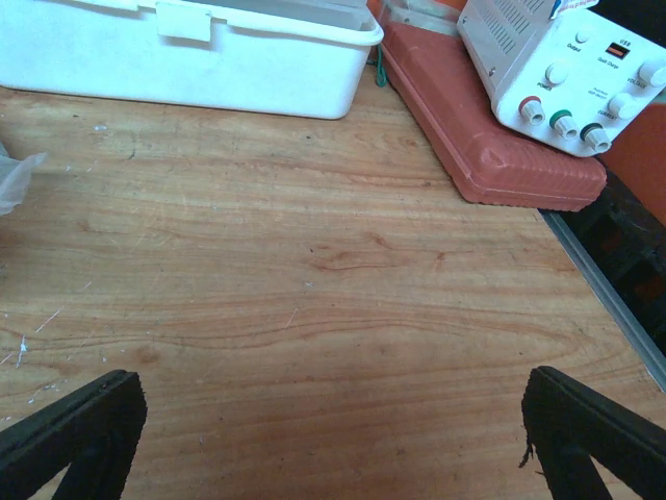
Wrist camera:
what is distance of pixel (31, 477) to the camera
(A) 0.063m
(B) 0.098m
(A)
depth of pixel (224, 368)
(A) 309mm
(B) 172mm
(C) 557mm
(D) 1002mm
(B)
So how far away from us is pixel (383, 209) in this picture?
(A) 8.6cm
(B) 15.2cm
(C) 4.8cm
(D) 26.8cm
(D)
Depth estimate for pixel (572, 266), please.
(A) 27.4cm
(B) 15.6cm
(A)
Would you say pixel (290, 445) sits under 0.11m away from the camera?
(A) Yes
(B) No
(B)
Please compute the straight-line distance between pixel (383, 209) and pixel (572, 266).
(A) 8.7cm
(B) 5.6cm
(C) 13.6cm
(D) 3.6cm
(C)
